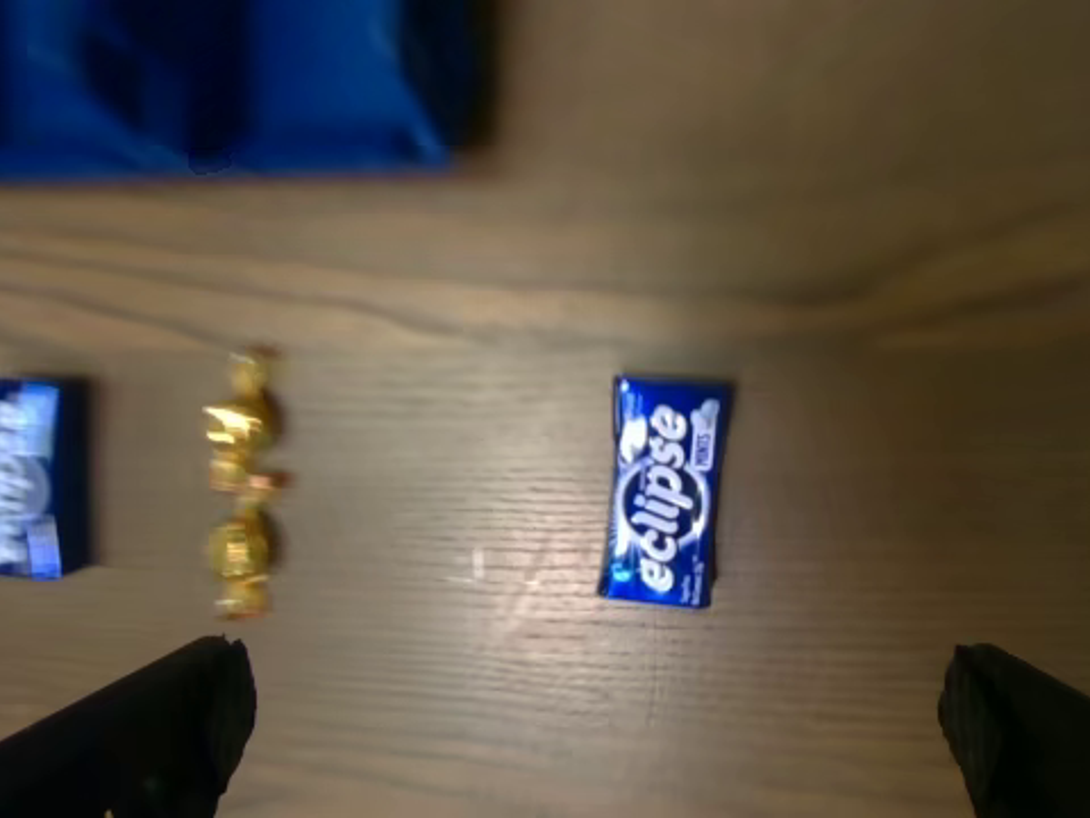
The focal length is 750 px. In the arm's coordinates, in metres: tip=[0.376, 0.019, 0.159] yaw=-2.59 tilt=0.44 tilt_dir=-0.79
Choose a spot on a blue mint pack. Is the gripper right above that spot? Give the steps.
Blue mint pack: pixel (671, 412)
Where the gripper would land: (657, 479)
Offset right in the image: about 0.003 m
Offset up in the image: about 0.023 m
Image right, in the arm's axes = (cos(yaw), sin(yaw)) = (cos(-2.59), sin(-2.59)) = (-0.852, -0.524)
Image up, in the arm's axes = (-sin(yaw), cos(yaw)) = (0.524, -0.852)
Move = offset right * image right + offset up * image up = 0.003 * (-0.852, -0.524) + 0.023 * (0.524, -0.852) = (0.009, -0.021) m
Target = tip + move = (0.376, 0.019) + (0.009, -0.021) = (0.385, -0.002) m
Length of the move = sqrt(0.009^2 + (-0.021)^2) = 0.023 m
Lined up (within 0.02 m)? 0.023 >= 0.02, so no
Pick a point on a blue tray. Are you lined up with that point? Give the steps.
Blue tray: pixel (359, 114)
Where the gripper would land: (657, 479)
Offset right in the image: about -0.112 m
Offset up in the image: about 0.127 m
Image right, in the arm's axes = (cos(yaw), sin(yaw)) = (cos(-2.59), sin(-2.59)) = (-0.852, -0.524)
Image up, in the arm's axes = (-sin(yaw), cos(yaw)) = (0.524, -0.852)
Move = offset right * image right + offset up * image up = -0.112 * (-0.852, -0.524) + 0.127 * (0.524, -0.852) = (0.162, -0.050) m
Target = tip + move = (0.376, 0.019) + (0.162, -0.050) = (0.538, -0.031) m
Length of the move = sqrt(0.162^2 + (-0.050)^2) = 0.170 m
Lined up (within 0.02 m)? 0.170 >= 0.02, so no
